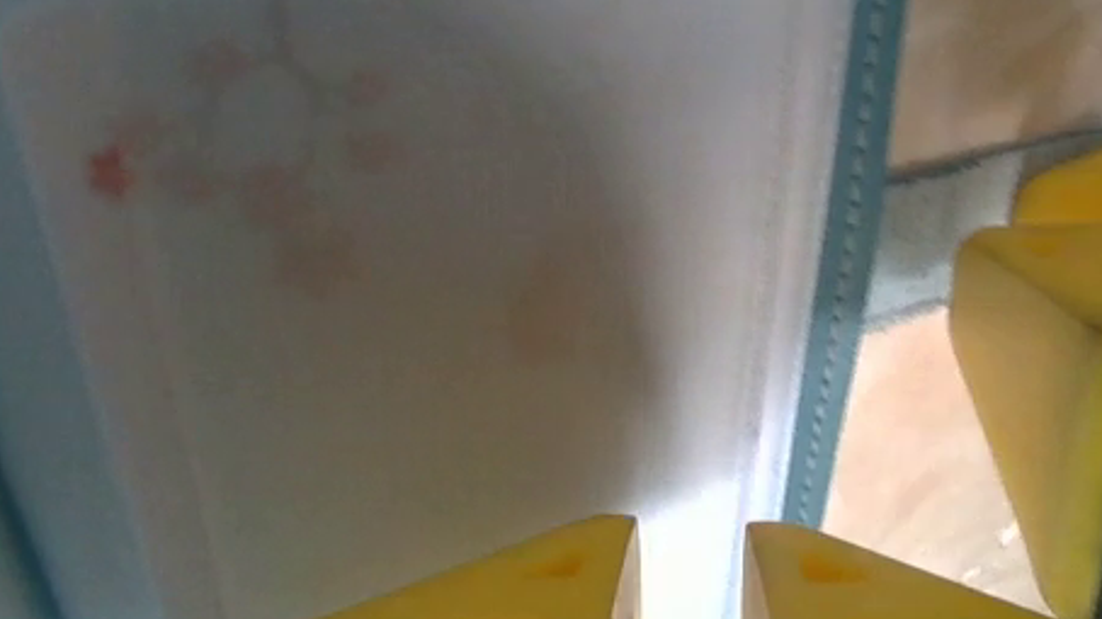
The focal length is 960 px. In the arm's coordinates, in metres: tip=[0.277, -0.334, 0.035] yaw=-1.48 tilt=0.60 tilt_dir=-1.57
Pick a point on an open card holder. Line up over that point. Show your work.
Open card holder: at (877, 61)
Where the gripper would land: (616, 473)
Gap right in the picture: about 0.033 m
Gap up in the picture: about 0.041 m
Picture right, in the arm's axes = (cos(yaw), sin(yaw)) = (cos(-1.48), sin(-1.48)) = (0.091, -0.996)
Picture up, in the arm's axes = (-sin(yaw), cos(yaw)) = (0.996, 0.091)
Move = gap right * picture right + gap up * picture up = 0.033 * (0.091, -0.996) + 0.041 * (0.996, 0.091) = (0.044, -0.029) m
New position = tip + move = (0.277, -0.334) + (0.044, -0.029) = (0.321, -0.363) m
Distance to move = sqrt(0.044^2 + (-0.029)^2) = 0.053 m
Already lined up (within 0.02 m)? 0.053 >= 0.02, so no
